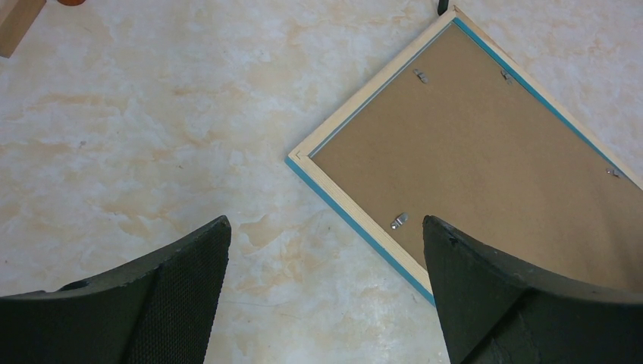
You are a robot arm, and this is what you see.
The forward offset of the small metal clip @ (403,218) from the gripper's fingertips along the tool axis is 12.1 cm.
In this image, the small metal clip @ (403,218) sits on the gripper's right.
